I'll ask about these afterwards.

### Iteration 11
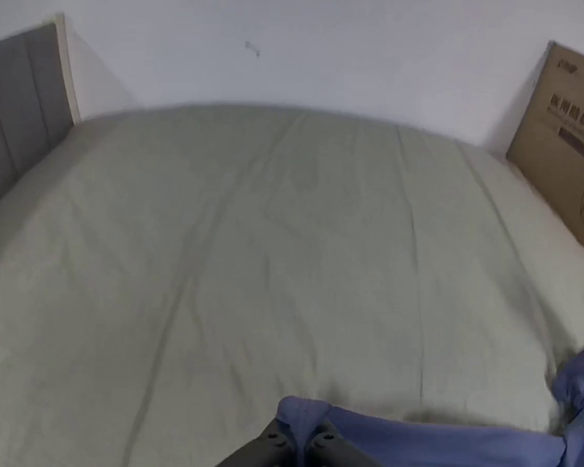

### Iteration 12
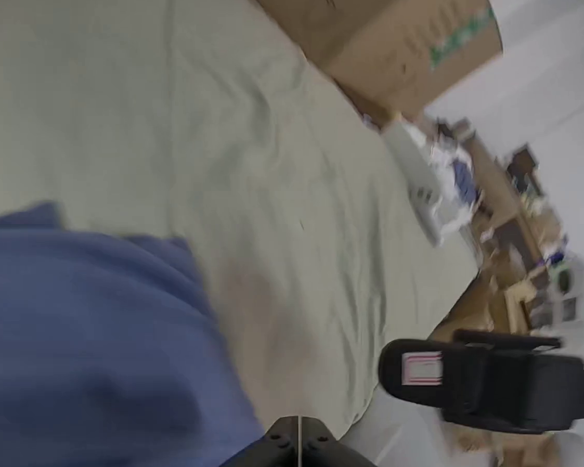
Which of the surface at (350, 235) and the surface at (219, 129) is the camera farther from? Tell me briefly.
The surface at (350, 235) is the more distant one.
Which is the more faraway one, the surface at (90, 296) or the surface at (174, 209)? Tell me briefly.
The surface at (174, 209) lies farther out.
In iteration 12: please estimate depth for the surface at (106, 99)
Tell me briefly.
I'd say 0.228 meters.
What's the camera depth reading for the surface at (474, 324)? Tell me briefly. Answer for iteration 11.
Close to 0.309 meters.
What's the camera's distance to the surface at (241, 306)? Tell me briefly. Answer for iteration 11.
I'd say 0.302 meters.
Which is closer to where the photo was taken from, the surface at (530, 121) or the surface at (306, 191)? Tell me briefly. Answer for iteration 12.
The closer one is the surface at (306, 191).
